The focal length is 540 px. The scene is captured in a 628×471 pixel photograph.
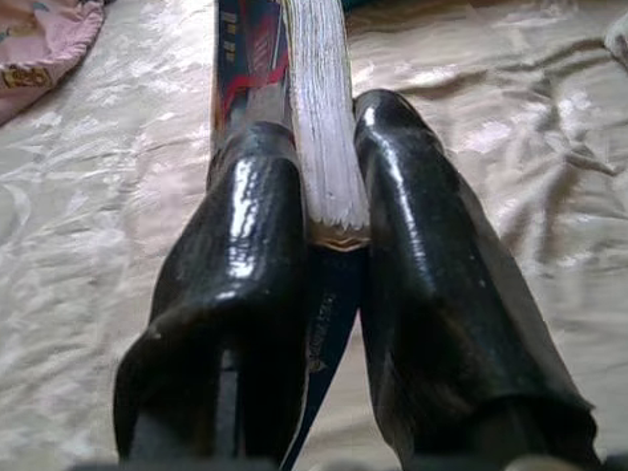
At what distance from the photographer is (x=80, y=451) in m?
0.463

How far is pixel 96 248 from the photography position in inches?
24.91

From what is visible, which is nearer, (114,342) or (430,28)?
(114,342)

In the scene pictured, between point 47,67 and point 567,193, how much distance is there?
2.724 feet

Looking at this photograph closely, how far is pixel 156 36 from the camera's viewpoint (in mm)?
993

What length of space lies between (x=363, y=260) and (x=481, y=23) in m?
0.873

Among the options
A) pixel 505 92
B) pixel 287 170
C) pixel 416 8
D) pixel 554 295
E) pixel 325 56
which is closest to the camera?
pixel 287 170

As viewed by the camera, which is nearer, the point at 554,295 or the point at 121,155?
the point at 554,295

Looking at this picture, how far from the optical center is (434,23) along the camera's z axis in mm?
855

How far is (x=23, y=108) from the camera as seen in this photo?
2.874 feet

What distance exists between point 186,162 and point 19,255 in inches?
9.31

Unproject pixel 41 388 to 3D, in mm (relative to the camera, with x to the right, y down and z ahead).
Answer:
(-262, 146, 511)

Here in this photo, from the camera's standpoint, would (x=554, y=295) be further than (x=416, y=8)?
No

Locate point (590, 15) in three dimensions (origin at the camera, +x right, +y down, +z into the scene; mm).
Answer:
(420, -336, 791)

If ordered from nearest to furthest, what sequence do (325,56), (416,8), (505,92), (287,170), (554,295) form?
(287,170)
(325,56)
(554,295)
(505,92)
(416,8)

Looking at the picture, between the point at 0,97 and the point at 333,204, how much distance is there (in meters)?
0.967

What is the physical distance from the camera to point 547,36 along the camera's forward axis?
773 millimetres

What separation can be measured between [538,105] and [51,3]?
3.291 feet

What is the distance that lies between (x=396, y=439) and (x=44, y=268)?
633 millimetres

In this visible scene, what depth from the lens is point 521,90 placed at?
2.309ft

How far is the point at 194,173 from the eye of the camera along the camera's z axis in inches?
27.65

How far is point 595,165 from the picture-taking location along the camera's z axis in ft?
1.966

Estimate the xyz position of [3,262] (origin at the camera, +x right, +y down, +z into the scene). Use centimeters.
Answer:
(-37.8, 3.2, 63.9)
